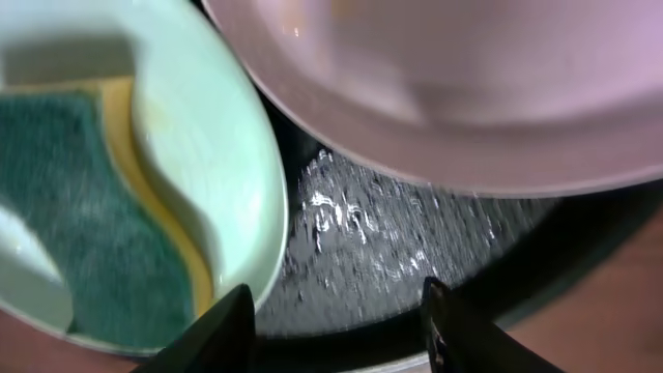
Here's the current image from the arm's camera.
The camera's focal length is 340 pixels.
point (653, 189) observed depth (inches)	4.9
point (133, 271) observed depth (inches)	5.5
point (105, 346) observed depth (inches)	6.2
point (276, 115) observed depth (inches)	5.2
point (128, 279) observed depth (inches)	5.6
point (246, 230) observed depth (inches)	5.9
